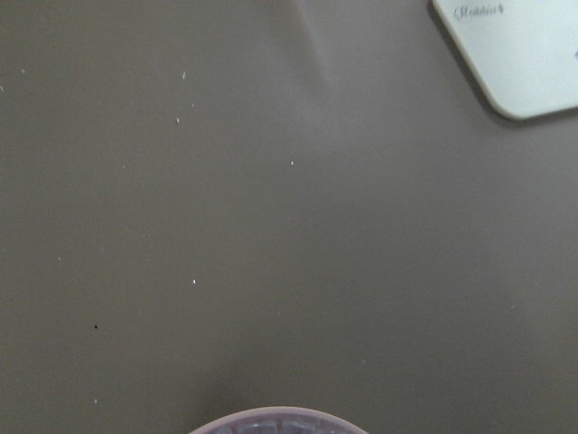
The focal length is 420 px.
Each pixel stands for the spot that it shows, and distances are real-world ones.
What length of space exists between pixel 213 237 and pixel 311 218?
9.2 centimetres

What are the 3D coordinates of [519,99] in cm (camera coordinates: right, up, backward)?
(27.6, 14.3, -50.3)

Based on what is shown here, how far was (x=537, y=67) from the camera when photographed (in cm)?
53.3

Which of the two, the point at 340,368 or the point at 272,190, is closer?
the point at 340,368

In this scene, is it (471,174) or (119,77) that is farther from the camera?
(471,174)

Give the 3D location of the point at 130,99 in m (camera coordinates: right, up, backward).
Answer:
(-0.151, 0.114, -0.399)

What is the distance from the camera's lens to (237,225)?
37.4cm

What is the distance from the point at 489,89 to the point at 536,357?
0.997 ft

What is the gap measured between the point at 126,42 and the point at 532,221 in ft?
1.502

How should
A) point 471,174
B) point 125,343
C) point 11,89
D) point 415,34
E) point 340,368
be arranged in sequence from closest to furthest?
point 125,343, point 340,368, point 11,89, point 471,174, point 415,34

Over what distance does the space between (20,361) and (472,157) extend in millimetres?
457

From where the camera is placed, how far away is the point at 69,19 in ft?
1.371

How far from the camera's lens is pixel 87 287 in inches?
12.99

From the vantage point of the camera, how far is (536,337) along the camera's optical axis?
39.4cm

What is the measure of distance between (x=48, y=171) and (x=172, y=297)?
153mm

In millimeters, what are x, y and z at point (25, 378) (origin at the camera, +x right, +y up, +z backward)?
(-189, -114, -299)

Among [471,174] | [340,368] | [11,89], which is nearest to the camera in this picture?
[340,368]

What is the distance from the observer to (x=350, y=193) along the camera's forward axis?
0.410 meters

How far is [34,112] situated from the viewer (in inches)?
14.73

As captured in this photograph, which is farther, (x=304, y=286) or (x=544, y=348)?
(x=544, y=348)

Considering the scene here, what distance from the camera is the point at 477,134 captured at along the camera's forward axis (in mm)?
473

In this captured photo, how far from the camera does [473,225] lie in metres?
0.426

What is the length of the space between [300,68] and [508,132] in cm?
25.0
